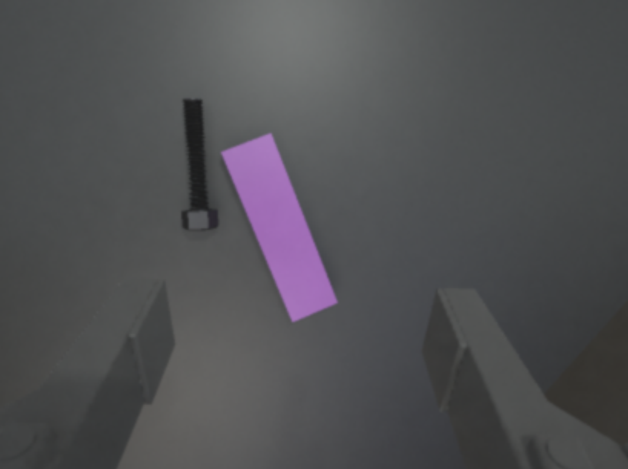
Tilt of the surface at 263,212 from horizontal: 0 deg
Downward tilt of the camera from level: 77 deg
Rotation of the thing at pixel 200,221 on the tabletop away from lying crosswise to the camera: 89 deg
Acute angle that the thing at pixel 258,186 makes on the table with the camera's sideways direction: 69 deg
